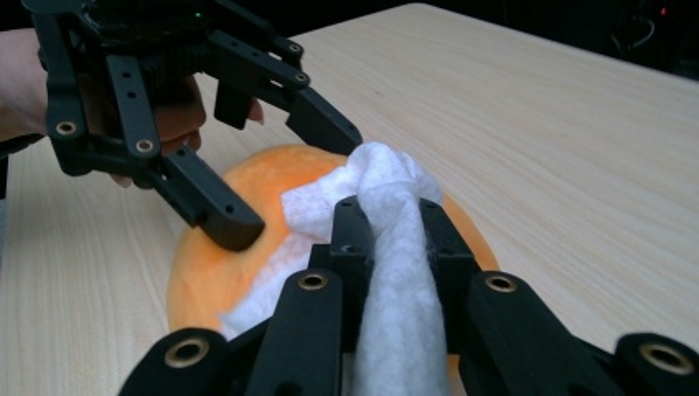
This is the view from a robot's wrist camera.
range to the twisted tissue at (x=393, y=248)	7.9 centimetres
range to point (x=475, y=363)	6.2 centimetres
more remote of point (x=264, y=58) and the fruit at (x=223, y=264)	point (x=264, y=58)
